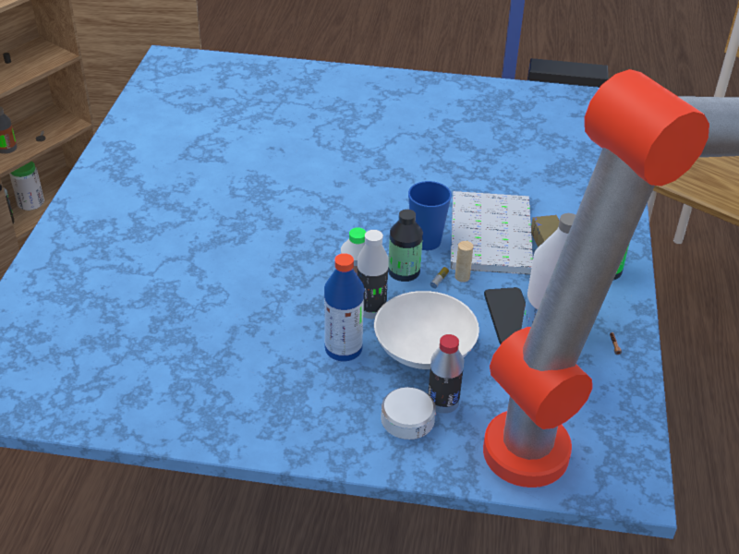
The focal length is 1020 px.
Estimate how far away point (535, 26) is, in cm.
439.7
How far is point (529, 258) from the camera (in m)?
1.90
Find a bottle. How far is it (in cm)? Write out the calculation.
Pixel: (344, 311)
Edge pixels: (324, 307), (362, 307)
Span in pixels = 362 − 324 = 38 px
Physical span ≈ 6.1 cm
Distance from the camera = focal length × physical span / span in pixels = 1020 × 6.1 / 38 = 163.7 cm
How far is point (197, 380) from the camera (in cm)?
167.5
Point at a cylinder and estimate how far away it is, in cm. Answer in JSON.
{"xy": [464, 261], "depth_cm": 184.0}
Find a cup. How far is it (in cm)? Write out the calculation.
Pixel: (430, 210)
Edge pixels: (430, 181), (430, 249)
Span in pixels = 249 − 181 = 68 px
Physical span ≈ 12.9 cm
Distance from the camera = focal length × physical span / span in pixels = 1020 × 12.9 / 68 = 193.5 cm
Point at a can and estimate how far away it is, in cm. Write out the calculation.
Pixel: (408, 413)
Edge pixels: (381, 413), (434, 413)
Span in pixels = 434 − 381 = 53 px
Physical span ≈ 8.2 cm
Distance from the camera = focal length × physical span / span in pixels = 1020 × 8.2 / 53 = 157.8 cm
